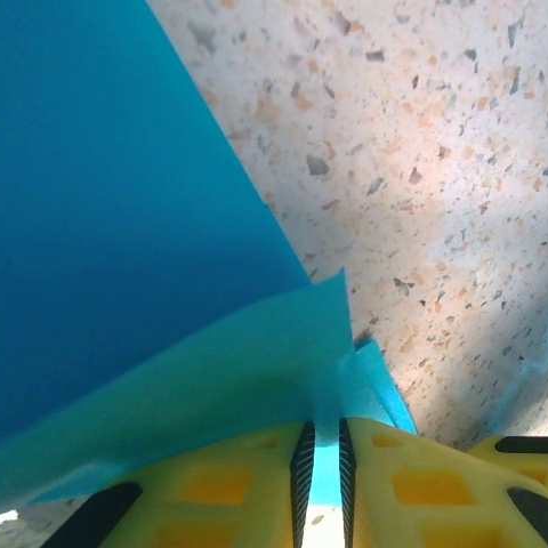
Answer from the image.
EE-frame delta to the folded blue paper near x=99, y=206 (metres): 0.026 left, 0.057 up, 0.019 back
